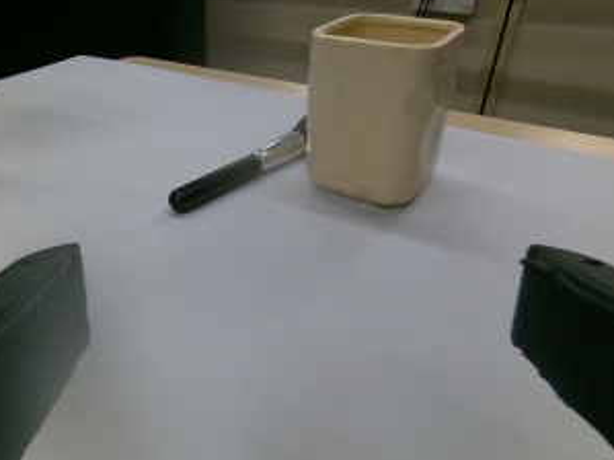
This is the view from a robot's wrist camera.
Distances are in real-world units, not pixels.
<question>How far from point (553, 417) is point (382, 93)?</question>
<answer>About 183 mm</answer>
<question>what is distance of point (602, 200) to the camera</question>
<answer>About 337 mm</answer>
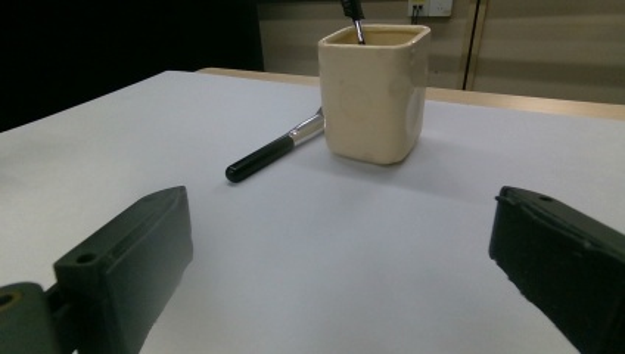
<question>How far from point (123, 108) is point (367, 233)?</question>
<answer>About 465 mm</answer>
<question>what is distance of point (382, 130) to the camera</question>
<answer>About 273 mm</answer>
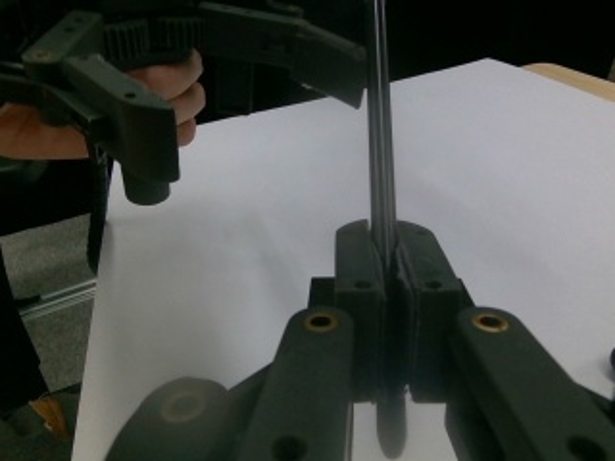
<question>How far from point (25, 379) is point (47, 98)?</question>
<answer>About 434 mm</answer>
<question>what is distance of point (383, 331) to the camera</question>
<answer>About 79 mm</answer>
